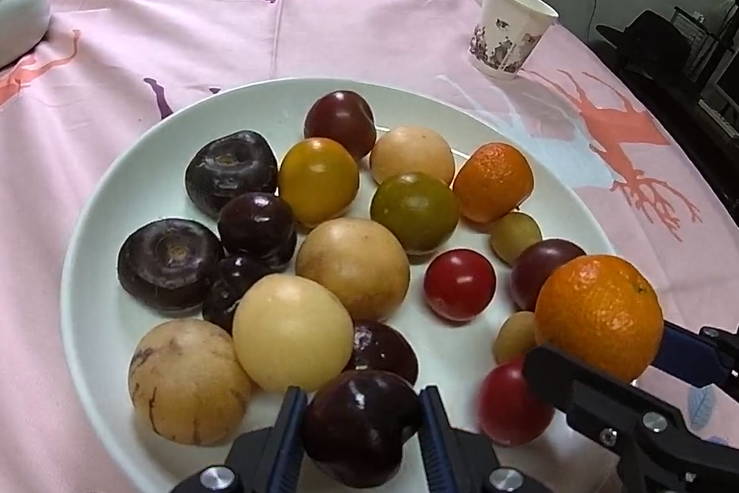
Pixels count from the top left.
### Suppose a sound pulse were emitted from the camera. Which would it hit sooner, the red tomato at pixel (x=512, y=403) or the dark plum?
the dark plum

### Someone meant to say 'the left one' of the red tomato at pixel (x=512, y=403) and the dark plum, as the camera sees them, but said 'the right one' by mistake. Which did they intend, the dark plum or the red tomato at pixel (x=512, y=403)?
the dark plum

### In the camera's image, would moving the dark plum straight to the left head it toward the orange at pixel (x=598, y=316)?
no

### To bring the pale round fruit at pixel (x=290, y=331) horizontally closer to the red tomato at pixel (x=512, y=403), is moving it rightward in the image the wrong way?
no

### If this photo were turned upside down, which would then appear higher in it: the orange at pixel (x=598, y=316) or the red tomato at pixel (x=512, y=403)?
the red tomato

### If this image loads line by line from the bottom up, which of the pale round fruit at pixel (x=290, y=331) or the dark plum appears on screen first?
the dark plum

